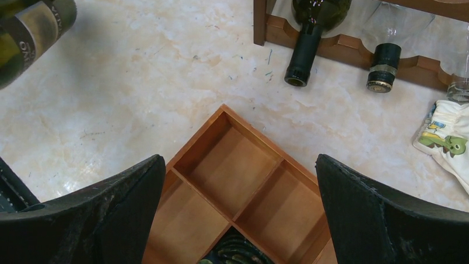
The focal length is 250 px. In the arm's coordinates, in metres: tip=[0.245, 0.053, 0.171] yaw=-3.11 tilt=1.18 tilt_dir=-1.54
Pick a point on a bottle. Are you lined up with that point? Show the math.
Bottle: pixel (38, 12)
Where the gripper would land if lowered straight down: (243, 184)
Offset right in the image ≈ -0.207 m
Offset up in the image ≈ 0.161 m
Image right, in the arm's axes = (cos(yaw), sin(yaw)) = (cos(-3.11), sin(-3.11)) = (-1.000, -0.032)
Image up, in the arm's axes = (-sin(yaw), cos(yaw)) = (0.032, -1.000)
Move = offset right * image right + offset up * image up = -0.207 * (-1.000, -0.032) + 0.161 * (0.032, -1.000) = (0.212, -0.154) m
Goal = tip + move = (0.245, 0.053) + (0.212, -0.154) = (0.457, -0.101) m
Distance to move = sqrt(0.212^2 + (-0.154)^2) = 0.262 m
Lined up (within 0.02 m)? 0.262 >= 0.02, so no
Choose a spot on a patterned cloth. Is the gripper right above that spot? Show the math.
Patterned cloth: pixel (455, 138)
Where the gripper would land if lowered straight down: (243, 184)
Offset right in the image ≈ 0.243 m
Offset up in the image ≈ 0.047 m
Image right, in the arm's axes = (cos(yaw), sin(yaw)) = (cos(-3.11), sin(-3.11)) = (-1.000, -0.032)
Image up, in the arm's axes = (-sin(yaw), cos(yaw)) = (0.032, -1.000)
Move = offset right * image right + offset up * image up = 0.243 * (-1.000, -0.032) + 0.047 * (0.032, -1.000) = (-0.241, -0.055) m
Goal = tip + move = (0.245, 0.053) + (-0.241, -0.055) = (0.004, -0.002) m
Distance to move = sqrt((-0.241)^2 + (-0.055)^2) = 0.247 m
Lined up (within 0.02 m)? 0.247 >= 0.02, so no
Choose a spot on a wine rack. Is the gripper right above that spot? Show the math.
Wine rack: pixel (466, 5)
Where the gripper would land if lowered straight down: (243, 184)
Offset right in the image ≈ 0.189 m
Offset up in the image ≈ 0.135 m
Image right, in the arm's axes = (cos(yaw), sin(yaw)) = (cos(-3.11), sin(-3.11)) = (-1.000, -0.032)
Image up, in the arm's axes = (-sin(yaw), cos(yaw)) = (0.032, -1.000)
Move = offset right * image right + offset up * image up = 0.189 * (-1.000, -0.032) + 0.135 * (0.032, -1.000) = (-0.185, -0.141) m
Goal = tip + move = (0.245, 0.053) + (-0.185, -0.141) = (0.060, -0.088) m
Distance to move = sqrt((-0.185)^2 + (-0.141)^2) = 0.233 m
Lined up (within 0.02 m)? 0.233 >= 0.02, so no
